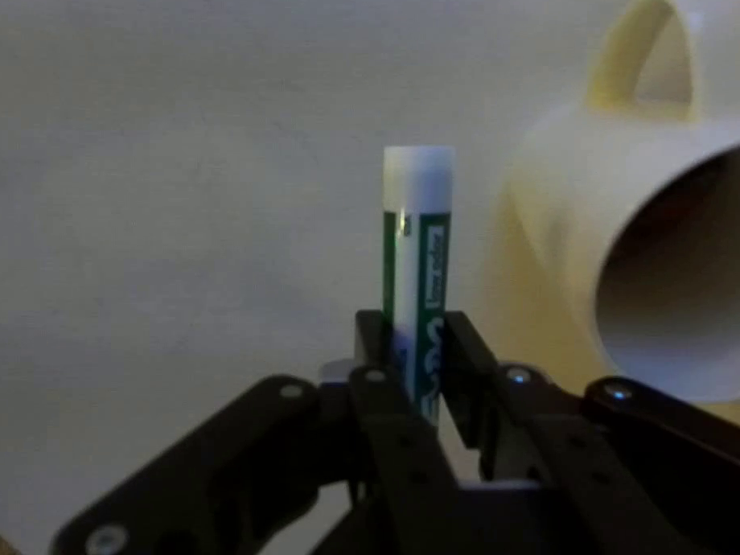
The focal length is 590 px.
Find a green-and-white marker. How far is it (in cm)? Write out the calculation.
Location: (417, 166)
Edges: (383, 281), (445, 285)
Apparent size = √((445 − 383)² + (285 − 281)²) = 62 px
Physical size ≈ 1.7 cm
Distance = focal length × physical size / apparent size = 590 × 1.7 / 62 = 16.2 cm
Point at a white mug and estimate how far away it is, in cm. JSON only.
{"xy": [620, 222], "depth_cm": 15.3}
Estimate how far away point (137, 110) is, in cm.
23.9
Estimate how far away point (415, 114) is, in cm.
24.2
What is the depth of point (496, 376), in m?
0.127
